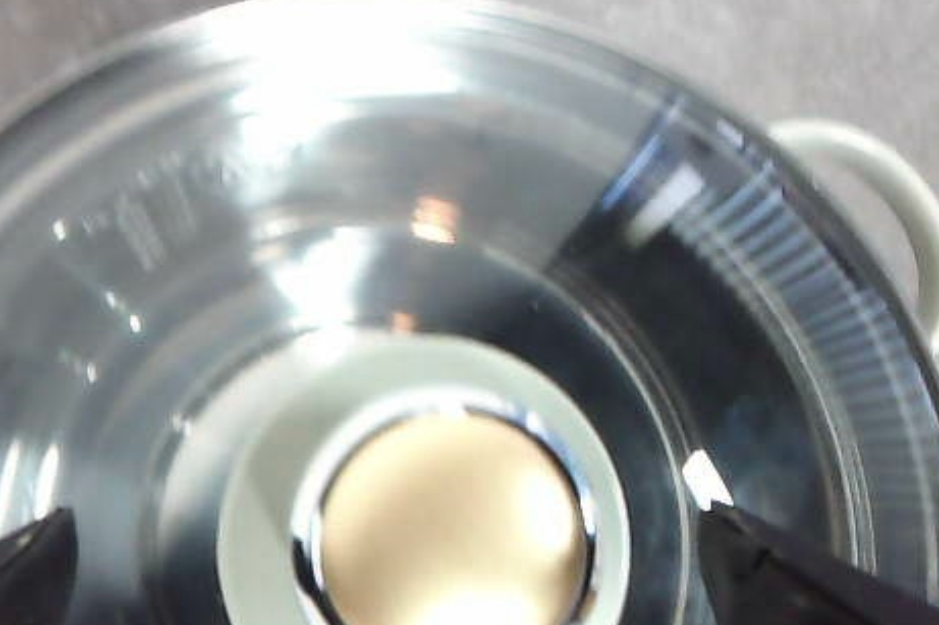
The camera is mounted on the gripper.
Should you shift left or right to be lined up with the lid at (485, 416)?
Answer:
Right.
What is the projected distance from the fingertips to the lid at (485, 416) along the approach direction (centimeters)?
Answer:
Around 1.5cm forward.
